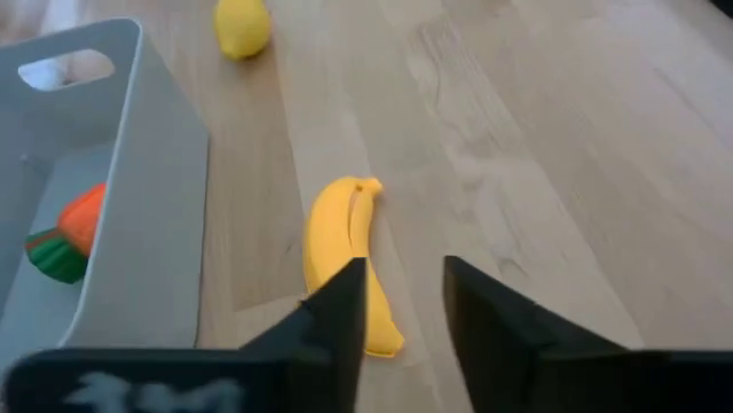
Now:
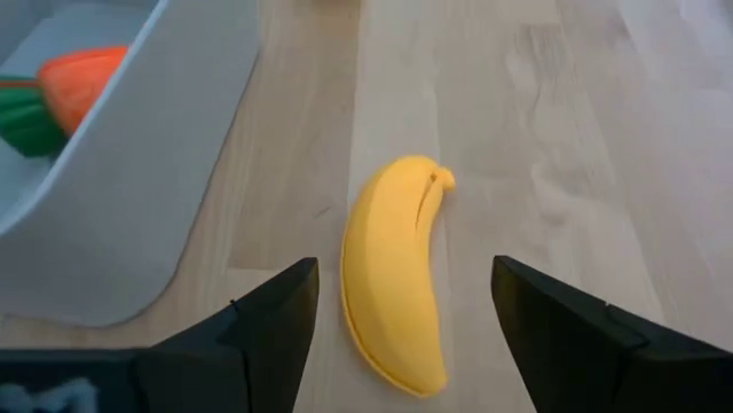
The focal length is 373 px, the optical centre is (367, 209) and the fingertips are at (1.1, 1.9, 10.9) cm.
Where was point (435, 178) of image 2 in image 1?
[362, 189]
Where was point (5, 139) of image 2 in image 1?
[52, 277]
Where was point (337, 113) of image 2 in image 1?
[280, 163]
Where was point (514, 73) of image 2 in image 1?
[415, 73]
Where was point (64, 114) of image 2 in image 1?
[84, 245]
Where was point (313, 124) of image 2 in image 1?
[265, 180]
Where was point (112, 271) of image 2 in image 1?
[148, 341]
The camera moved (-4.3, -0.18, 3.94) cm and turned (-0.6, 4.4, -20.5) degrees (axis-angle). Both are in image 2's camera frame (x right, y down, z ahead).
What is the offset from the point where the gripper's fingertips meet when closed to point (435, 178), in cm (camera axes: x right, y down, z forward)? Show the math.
Match in image 1: (362, 189)
Lens distortion: small
With the camera's turn undone = (362, 189) rotated by (0.6, -4.4, 20.5) degrees = (342, 180)
Parallax in x = 342 − 435 = -93 px
Pixels from centre = 342 − 367 = -25 px
Depth = (focal length × move right − pixels from centre × move ahead) / parallax = (373 × (-4.3) − (-25) × 3.94) / (-93) = (-1603.9 − (-98.5)) / (-93) = -1505.4 / (-93) = 16.2 cm
Right of the camera = (x − centre x) × depth / focal length = (435 − 367) × 16.2 / 373 = 3.0 cm
Down from the camera = (y − centre y) × depth / focal length = (178 − 209) × 16.2 / 373 = -1.3 cm
From the fingertips = (right, down, depth) − fingertips = (3.0, -1.3, 16.2) − (1.1, 1.9, 10.9) = (1.9, -3.2, 5.3) cm
Would closing now pinch that exact spot? no
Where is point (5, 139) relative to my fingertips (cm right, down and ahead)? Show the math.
Match in image 1: (52, 277)
Lens distortion: small
With the camera's turn undone = (52, 277) rotated by (0.6, -4.4, 20.5) degrees = (-4, 150)
Parallax in y = 150 − 139 = 11 px
Pixels from centre = 150 − 209 = -59 px
Depth = (focal length × move down − pixels from centre × move ahead) / parallax = (373 × (-0.18) − (-59) × 3.94) / 11 = (-67.14 − (-232.46)) / 11 = 165.32 / 11 = 15.0 cm
Right of the camera = (x − centre x) × depth / focal length = (5 − 367) × 15.0 / 373 = -14.6 cm
Down from the camera = (y − centre y) × depth / focal length = (139 − 209) × 15.0 / 373 = -2.8 cm
From the fingertips = (right, down, depth) − fingertips = (-14.6, -2.8, 15.0) − (1.1, 1.9, 10.9) = (-15.7, -4.7, 4.1) cm
Would closing now pinch that exact spot? no
